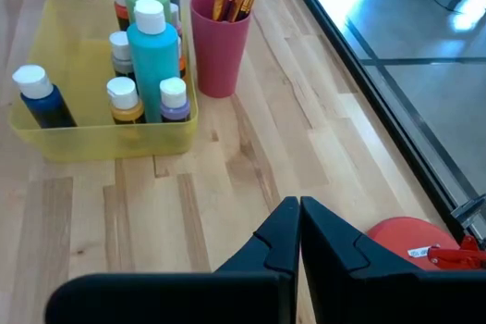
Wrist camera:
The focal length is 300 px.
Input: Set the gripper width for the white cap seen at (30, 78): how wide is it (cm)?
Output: 2.8 centimeters
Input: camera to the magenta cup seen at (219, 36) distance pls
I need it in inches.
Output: 14.4 inches
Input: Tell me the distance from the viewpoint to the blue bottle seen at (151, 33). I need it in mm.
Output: 295 millimeters
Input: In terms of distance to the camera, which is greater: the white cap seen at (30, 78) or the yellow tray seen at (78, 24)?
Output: The yellow tray
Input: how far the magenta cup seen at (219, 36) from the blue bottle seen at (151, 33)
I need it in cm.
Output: 9.3 centimeters
